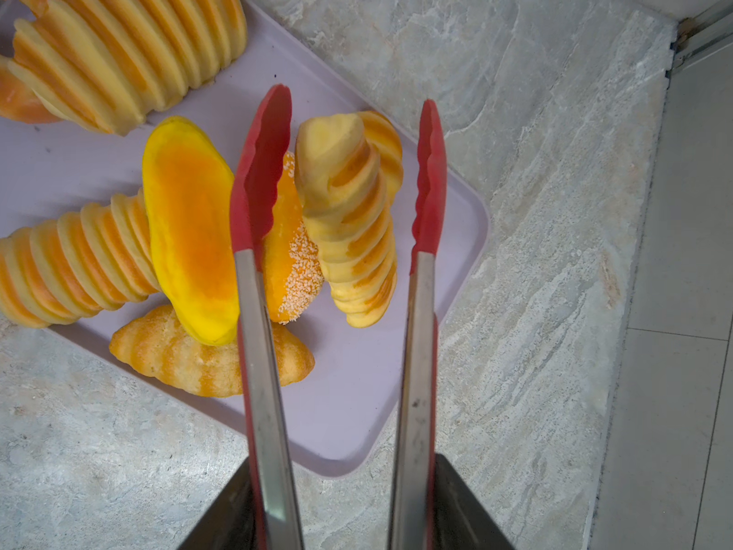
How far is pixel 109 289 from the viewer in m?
0.19

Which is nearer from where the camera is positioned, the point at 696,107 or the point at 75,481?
the point at 75,481

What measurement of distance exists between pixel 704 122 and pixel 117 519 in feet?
2.25

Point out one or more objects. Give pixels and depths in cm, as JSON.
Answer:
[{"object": "tray", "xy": [347, 418], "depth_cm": 26.5}, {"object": "striped loaf", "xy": [347, 214], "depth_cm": 16.2}]

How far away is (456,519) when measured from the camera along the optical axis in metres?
0.06

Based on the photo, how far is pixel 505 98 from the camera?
317 mm

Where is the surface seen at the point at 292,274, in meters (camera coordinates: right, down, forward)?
(-0.050, 0.001, 0.200)

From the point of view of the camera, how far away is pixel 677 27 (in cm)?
38.4

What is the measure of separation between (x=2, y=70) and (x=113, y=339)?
16.7cm

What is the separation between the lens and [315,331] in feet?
0.85

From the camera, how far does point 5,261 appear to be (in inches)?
6.68

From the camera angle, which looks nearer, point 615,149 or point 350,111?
point 350,111

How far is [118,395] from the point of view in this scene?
0.22 meters

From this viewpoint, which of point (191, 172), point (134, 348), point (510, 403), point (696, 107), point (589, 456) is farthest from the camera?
point (696, 107)

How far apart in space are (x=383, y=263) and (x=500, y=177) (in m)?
0.18

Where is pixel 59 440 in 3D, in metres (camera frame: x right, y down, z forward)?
(-0.232, 0.116, 0.207)

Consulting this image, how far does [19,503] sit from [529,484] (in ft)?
1.46

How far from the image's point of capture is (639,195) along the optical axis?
359 mm
